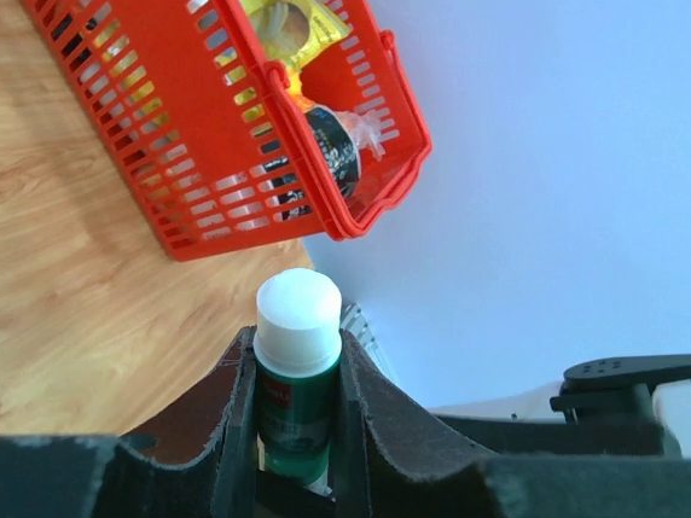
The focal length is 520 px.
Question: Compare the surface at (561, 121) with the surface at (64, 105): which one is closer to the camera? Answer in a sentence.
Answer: Of the surface at (561, 121) and the surface at (64, 105), nearest the camera position is the surface at (64, 105).

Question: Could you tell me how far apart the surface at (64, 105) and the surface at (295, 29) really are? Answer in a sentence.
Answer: The estimated distance from the surface at (295, 29) to the surface at (64, 105) is 25.1 centimetres.

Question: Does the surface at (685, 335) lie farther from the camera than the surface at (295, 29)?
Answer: Yes.

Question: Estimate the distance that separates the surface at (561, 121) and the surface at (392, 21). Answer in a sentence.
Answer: Measured point to point, the surface at (561, 121) and the surface at (392, 21) are 25.4 centimetres apart.

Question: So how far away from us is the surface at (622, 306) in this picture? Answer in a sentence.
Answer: From the viewpoint of this photo, the surface at (622, 306) is 76.0 centimetres away.

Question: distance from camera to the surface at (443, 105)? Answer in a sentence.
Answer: From where the picture was taken, the surface at (443, 105) is about 72.7 centimetres away.

